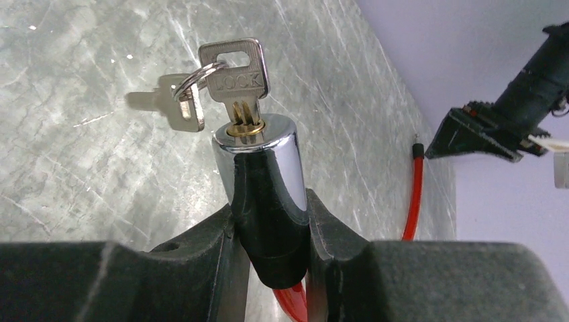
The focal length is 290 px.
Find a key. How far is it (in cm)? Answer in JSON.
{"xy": [237, 85], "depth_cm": 8.1}
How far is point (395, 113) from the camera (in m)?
0.469
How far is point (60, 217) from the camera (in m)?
0.137
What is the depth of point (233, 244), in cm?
9.0
